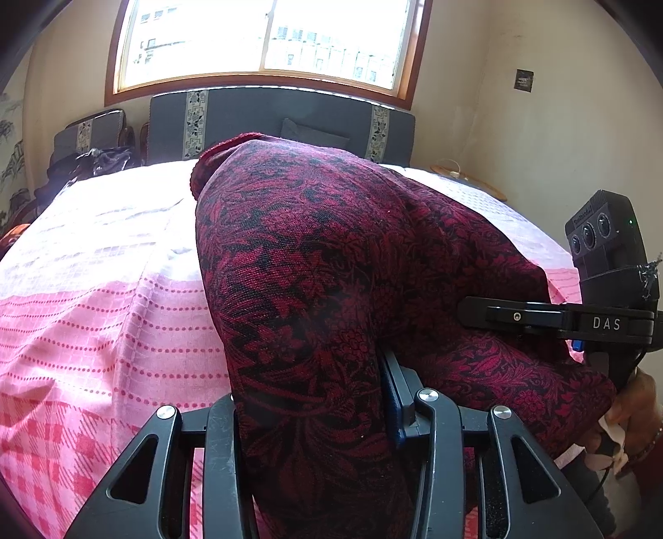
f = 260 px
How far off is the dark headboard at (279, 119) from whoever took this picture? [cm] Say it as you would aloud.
one hundred eleven centimetres
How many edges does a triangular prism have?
Nine edges
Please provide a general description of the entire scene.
The view shows a bedroom with a bed beneath a bright, wood-framed window. A dark red and black cloth is held up in front of the camera by gripper jaws, above a pink and white sheet. At the right, a hand is visible near a second device with several lenses and an arm marked "DAS".
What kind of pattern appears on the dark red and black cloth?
A floral and leafy pattern
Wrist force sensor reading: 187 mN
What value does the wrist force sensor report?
The wrist force sensor reports 187 mN.
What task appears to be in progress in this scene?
Handling or folding a fabric item
